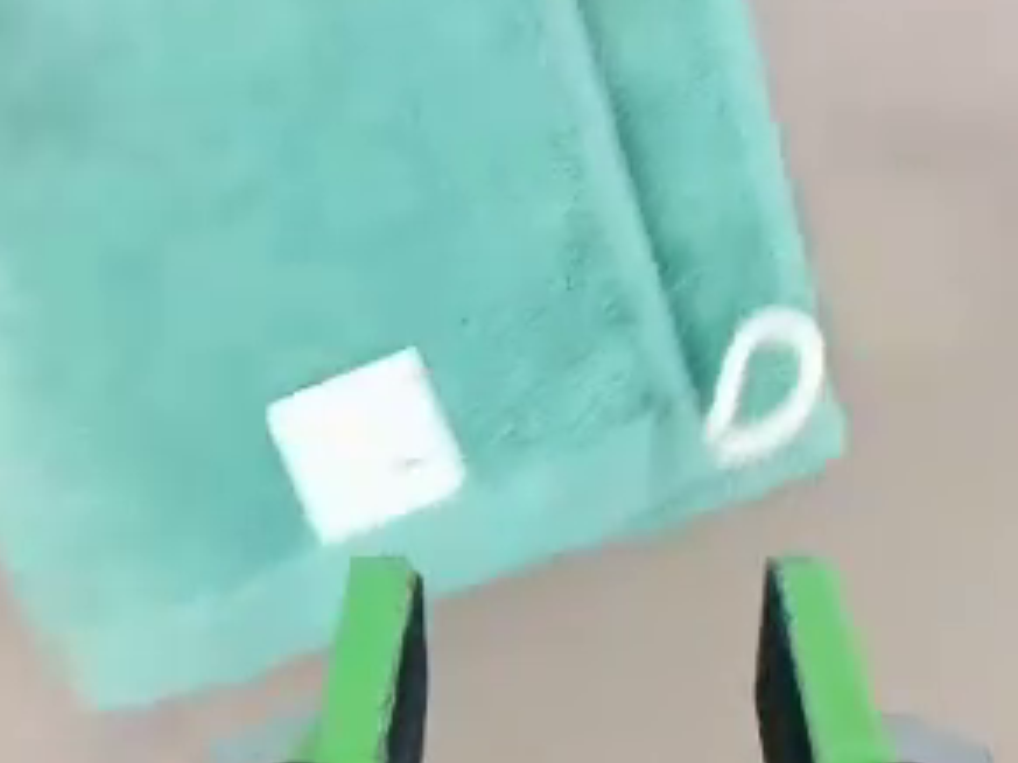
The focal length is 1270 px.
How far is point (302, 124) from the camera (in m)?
0.255
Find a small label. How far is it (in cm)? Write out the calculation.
Position in the image: (362, 439)
Endpoints: (291, 479), (442, 416)
Span in pixels = √((442 - 291)² + (479 - 416)²) = 164 px
Actual span ≈ 3.6 cm
Distance = focal length · actual span / span in pixels = 1270 · 3.6 / 164 = 27.9 cm
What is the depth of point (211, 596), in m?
0.273
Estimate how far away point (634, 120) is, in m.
0.267
